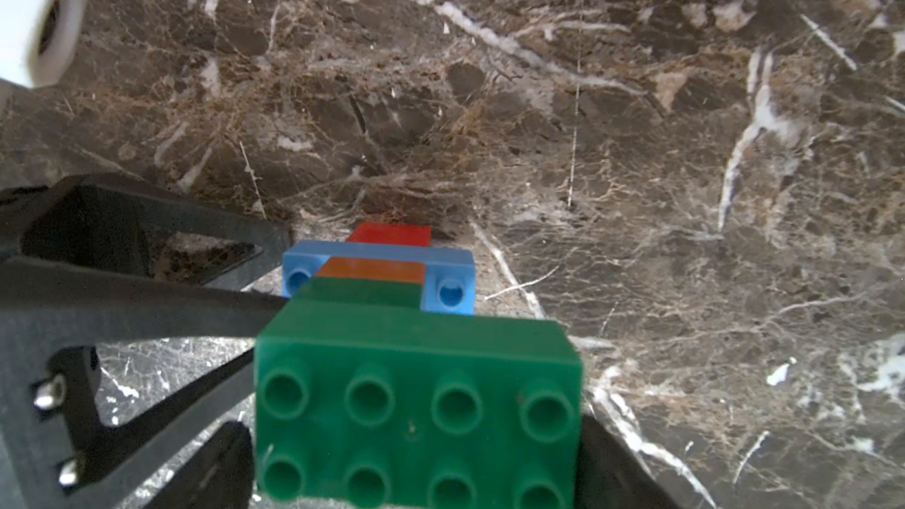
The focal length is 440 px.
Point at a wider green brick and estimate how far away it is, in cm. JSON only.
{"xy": [412, 408], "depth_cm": 8.3}
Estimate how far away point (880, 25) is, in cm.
17.6
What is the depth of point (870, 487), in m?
0.197
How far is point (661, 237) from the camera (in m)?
0.192
